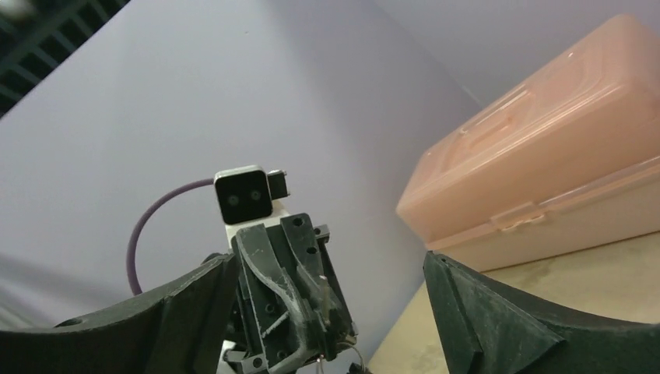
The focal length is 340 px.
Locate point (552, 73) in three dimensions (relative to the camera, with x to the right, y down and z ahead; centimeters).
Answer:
(30.6, -16.7, 47.3)

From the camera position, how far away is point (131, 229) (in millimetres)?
706

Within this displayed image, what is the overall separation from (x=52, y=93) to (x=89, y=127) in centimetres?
9.8

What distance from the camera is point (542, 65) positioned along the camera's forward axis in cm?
68.9

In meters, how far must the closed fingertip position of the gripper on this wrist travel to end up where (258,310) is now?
0.102

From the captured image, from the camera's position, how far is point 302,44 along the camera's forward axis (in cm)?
81.3

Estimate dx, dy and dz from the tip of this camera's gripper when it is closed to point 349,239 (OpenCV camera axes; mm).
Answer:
(32, 88, 659)

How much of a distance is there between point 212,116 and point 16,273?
0.489m

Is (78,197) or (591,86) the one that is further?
(78,197)

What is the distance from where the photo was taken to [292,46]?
2.646 ft

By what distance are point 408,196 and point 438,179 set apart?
76mm

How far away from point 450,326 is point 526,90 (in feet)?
1.657

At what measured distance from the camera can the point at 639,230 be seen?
0.433 meters

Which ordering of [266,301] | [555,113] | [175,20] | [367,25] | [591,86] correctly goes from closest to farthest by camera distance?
[266,301] → [591,86] → [555,113] → [175,20] → [367,25]

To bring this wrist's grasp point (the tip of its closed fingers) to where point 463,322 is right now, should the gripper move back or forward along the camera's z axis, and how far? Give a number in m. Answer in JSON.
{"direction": "back", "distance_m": 0.046}

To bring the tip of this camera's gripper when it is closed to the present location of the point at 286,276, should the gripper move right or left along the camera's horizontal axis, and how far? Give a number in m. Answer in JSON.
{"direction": "left", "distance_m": 0.028}

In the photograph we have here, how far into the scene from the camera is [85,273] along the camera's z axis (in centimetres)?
68.1

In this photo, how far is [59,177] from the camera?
0.681m

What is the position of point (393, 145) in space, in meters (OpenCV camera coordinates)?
(0.143, -0.116, 0.849)

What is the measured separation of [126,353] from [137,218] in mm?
747

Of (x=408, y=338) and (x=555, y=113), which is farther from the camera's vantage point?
(x=408, y=338)

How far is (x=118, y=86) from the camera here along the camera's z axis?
28.18 inches

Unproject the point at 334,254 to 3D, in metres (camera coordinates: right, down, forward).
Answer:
(-0.005, 0.147, 0.798)

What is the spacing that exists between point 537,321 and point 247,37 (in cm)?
85.0

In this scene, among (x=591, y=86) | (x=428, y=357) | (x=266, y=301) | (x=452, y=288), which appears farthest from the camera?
(x=428, y=357)

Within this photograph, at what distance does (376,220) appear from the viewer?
0.826 m

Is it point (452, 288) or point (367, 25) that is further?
point (367, 25)
